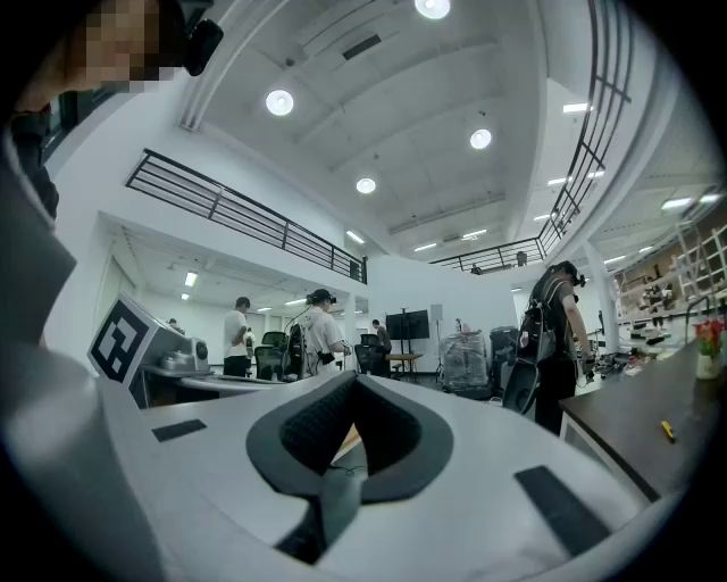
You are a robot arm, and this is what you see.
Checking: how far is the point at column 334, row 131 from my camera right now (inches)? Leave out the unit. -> 137.6
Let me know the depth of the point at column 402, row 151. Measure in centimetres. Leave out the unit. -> 411.9
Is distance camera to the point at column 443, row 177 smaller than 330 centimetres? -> No
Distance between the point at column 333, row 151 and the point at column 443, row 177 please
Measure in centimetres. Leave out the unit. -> 368.4
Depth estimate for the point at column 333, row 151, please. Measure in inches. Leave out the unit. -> 160.3
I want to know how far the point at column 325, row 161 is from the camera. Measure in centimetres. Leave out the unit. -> 438.1
